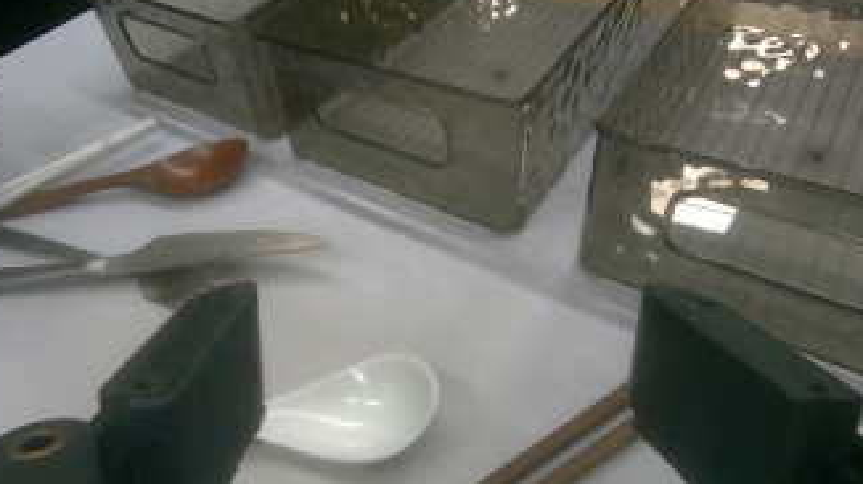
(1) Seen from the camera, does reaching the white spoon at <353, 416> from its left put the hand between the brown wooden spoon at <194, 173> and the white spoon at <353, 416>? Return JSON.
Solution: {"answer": "yes"}
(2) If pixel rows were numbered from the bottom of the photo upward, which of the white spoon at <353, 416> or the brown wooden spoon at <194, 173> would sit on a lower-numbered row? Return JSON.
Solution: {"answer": "the white spoon"}
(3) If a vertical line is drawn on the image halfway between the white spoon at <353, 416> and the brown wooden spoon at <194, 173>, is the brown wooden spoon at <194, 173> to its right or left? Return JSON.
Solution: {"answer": "left"}
